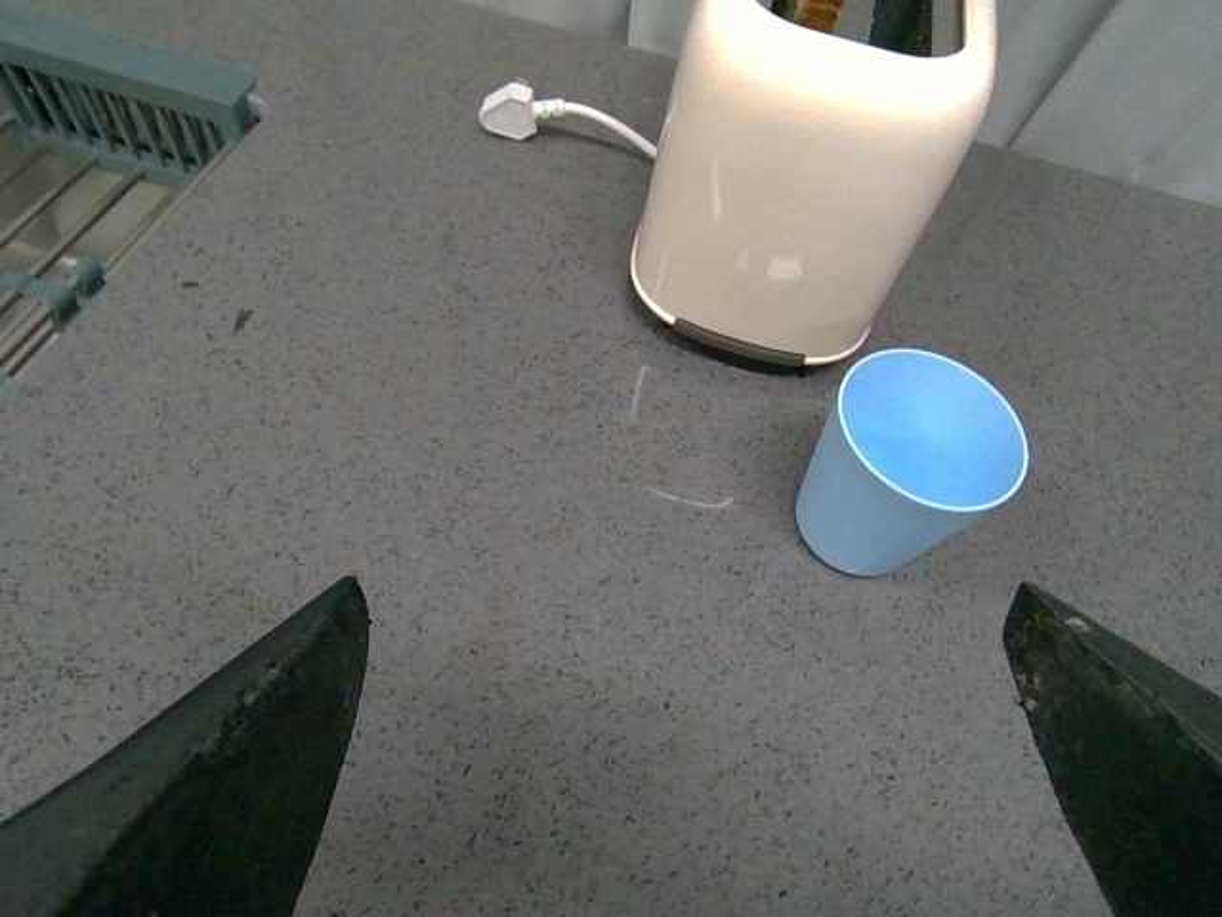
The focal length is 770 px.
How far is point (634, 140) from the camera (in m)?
0.496
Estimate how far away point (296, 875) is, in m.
0.084
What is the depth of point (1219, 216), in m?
0.563
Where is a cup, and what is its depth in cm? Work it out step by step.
Position in the image: (923, 444)
Opposite edges: (796, 517), (995, 391)
Apparent span = sqrt((995 - 796)**2 + (517 - 391)**2) = 236 px
Actual span ~ 9.8 cm
Depth = focal length * actual span / apparent span = 770 * 9.8 / 236 = 32.0 cm
